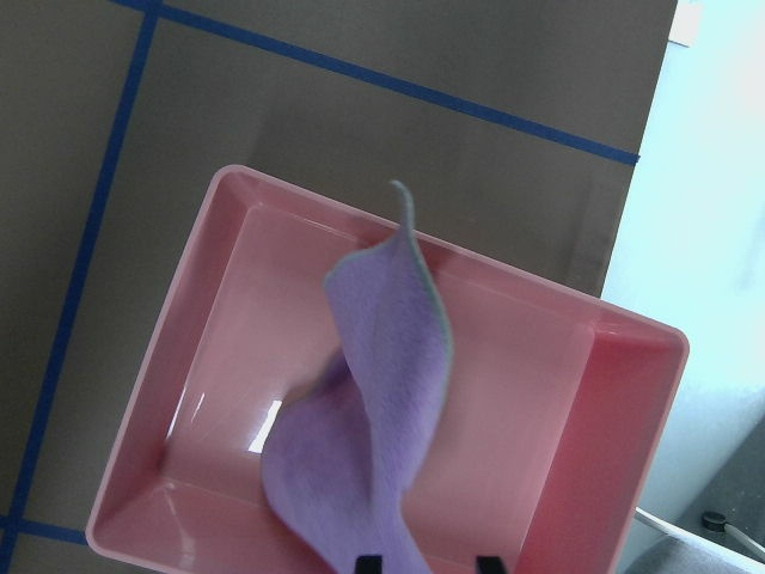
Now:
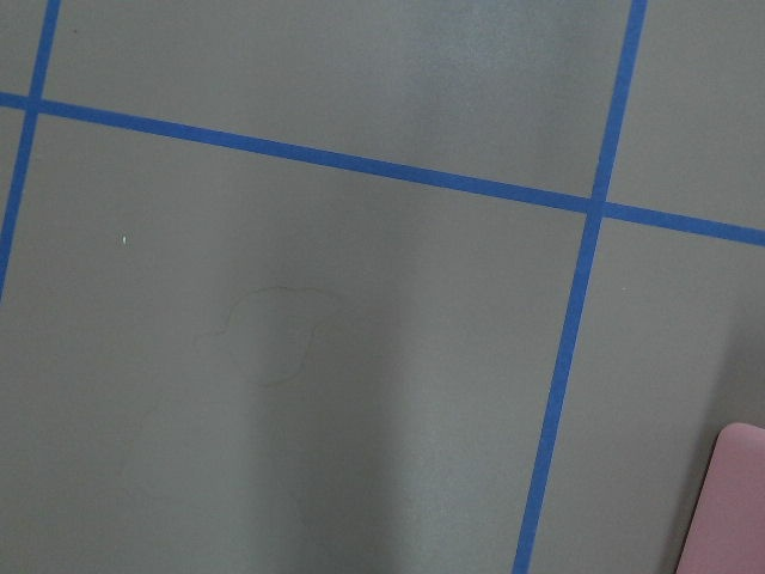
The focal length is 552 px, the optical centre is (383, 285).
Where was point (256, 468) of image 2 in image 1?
out of view
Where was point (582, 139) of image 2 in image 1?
out of view
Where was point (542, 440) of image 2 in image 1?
[91, 209]
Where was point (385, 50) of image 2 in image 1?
out of view
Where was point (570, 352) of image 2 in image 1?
[121, 132]
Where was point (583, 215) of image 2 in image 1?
[140, 13]
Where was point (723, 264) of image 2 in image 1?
[257, 69]
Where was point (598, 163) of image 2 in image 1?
out of view
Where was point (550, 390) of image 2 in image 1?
[101, 165]
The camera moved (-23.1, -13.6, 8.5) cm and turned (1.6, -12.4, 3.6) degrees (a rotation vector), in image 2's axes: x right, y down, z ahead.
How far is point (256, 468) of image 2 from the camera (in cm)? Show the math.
Match in image 1: out of view, so can't triangulate
Estimated depth ≈ 38.1 cm
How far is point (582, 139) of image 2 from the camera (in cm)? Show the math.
Match in image 1: out of view, so can't triangulate
Estimated depth ≈ 36.1 cm
